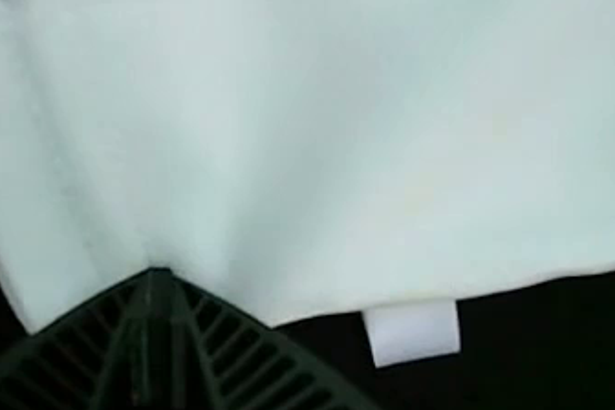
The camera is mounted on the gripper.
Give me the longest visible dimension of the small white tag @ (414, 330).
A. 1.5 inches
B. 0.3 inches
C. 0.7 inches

C

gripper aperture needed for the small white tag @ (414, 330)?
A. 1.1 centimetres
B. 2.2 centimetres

A

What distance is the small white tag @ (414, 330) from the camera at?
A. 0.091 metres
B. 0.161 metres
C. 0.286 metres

B

